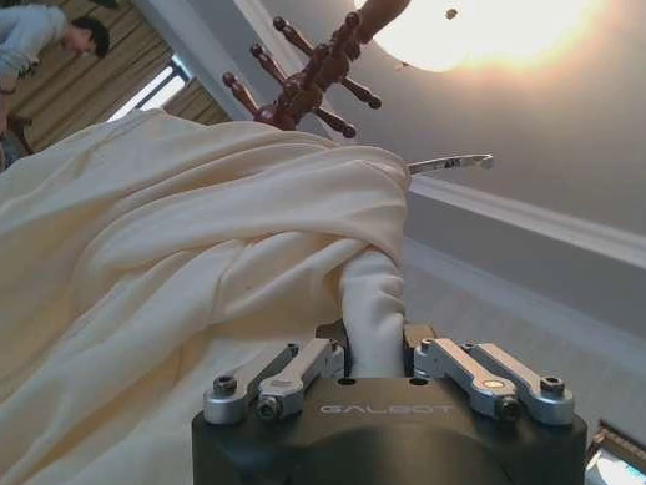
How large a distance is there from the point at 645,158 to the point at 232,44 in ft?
10.338

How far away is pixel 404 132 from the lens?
10.996ft

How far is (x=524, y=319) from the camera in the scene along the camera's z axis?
12.039ft

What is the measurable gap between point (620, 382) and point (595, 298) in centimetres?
56.5

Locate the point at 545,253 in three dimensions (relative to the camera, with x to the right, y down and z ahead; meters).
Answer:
(1.417, 0.072, 3.030)

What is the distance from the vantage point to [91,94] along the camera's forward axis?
4.448m

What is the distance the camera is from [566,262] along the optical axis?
292.6 cm

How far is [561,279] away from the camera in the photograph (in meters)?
3.146

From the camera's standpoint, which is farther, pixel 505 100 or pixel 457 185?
pixel 457 185

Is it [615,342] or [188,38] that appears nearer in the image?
[615,342]

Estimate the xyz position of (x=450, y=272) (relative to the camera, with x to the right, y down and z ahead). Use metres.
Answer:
(1.133, 0.263, 4.277)

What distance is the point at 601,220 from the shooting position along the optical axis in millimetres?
2576

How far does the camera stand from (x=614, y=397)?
9.901ft

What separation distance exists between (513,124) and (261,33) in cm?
193.4

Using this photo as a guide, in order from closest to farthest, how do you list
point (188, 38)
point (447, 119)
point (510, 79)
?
point (510, 79) < point (447, 119) < point (188, 38)

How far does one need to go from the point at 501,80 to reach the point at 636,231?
3.514 ft

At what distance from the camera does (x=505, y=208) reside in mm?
3097

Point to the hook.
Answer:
(453, 163)
